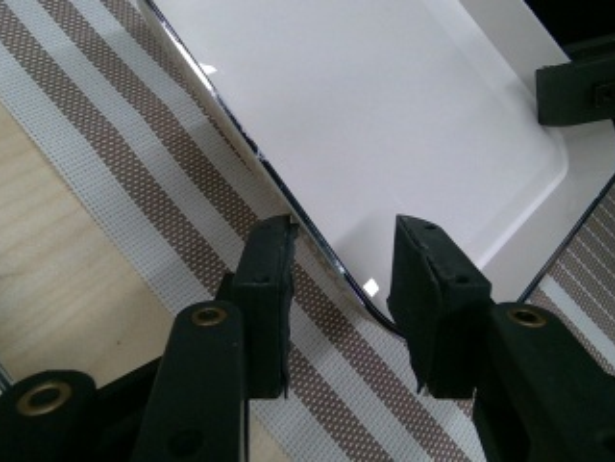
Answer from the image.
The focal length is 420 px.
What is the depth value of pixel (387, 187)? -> The camera is 13.4 centimetres from pixel (387, 187).
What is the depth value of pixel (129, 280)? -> The camera is 14.1 centimetres from pixel (129, 280).
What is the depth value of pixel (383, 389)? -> The camera is 15.3 centimetres from pixel (383, 389).
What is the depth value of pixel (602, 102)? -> The camera is 15.1 centimetres from pixel (602, 102).
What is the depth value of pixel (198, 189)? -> The camera is 16.1 centimetres from pixel (198, 189).
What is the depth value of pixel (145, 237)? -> The camera is 14.7 centimetres from pixel (145, 237).
